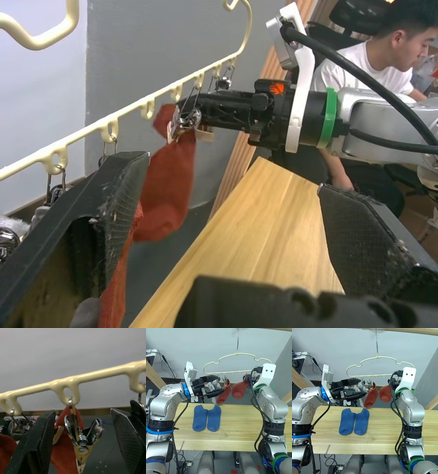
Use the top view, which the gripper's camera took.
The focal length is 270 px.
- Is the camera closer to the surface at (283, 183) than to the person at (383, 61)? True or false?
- True
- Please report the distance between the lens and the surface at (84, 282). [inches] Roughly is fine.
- 3 in
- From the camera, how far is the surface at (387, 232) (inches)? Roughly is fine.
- 3 in
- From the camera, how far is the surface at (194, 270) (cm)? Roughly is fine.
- 37 cm
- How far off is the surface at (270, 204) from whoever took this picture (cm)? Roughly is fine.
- 50 cm
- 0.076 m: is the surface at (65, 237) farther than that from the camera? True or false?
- False
